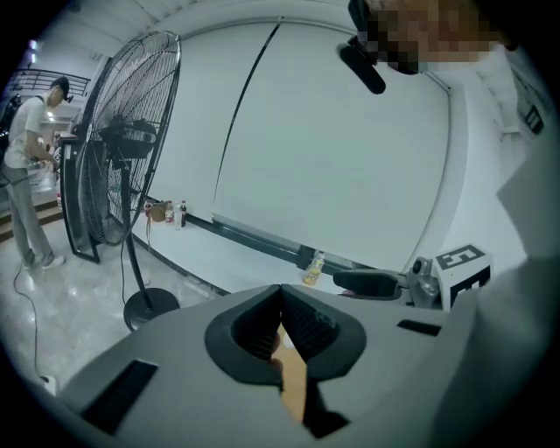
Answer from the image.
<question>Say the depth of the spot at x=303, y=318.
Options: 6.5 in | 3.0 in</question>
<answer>3.0 in</answer>
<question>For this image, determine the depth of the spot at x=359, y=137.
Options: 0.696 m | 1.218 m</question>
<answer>0.696 m</answer>
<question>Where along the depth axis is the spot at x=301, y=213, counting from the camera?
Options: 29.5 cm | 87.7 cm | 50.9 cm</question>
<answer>87.7 cm</answer>
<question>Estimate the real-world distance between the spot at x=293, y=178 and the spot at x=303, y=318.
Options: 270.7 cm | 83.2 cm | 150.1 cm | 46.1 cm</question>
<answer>83.2 cm</answer>
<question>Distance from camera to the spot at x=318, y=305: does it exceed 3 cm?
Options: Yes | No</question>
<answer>Yes</answer>
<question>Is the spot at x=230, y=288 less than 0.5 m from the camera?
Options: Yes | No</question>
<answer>No</answer>
